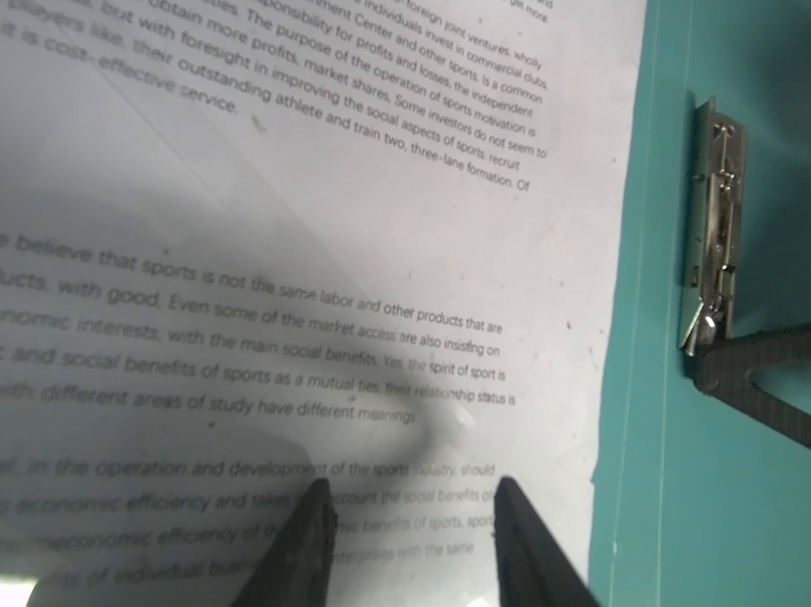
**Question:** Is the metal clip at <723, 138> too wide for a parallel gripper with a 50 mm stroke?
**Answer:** no

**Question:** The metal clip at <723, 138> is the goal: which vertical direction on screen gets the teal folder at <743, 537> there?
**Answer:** up

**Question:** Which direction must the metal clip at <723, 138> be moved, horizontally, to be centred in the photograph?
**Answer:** left

